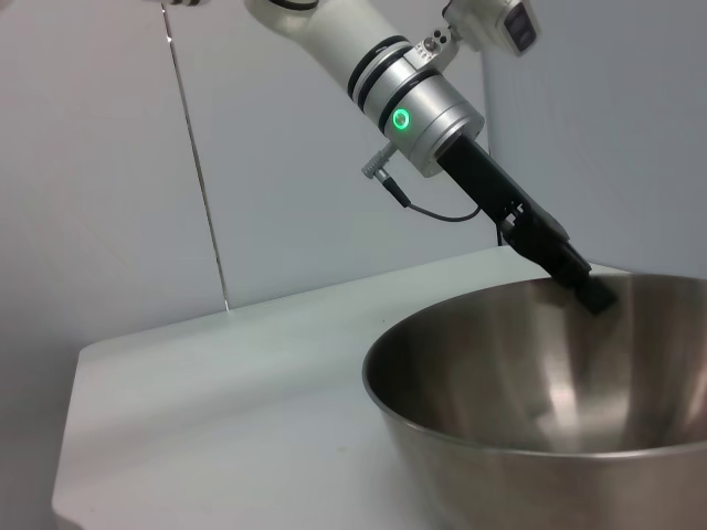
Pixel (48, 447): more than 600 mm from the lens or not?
yes
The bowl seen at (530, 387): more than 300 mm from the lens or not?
yes
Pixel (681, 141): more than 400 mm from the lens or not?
yes
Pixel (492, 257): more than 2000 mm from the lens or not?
no
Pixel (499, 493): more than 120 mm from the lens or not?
yes
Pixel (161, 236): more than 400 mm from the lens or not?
yes
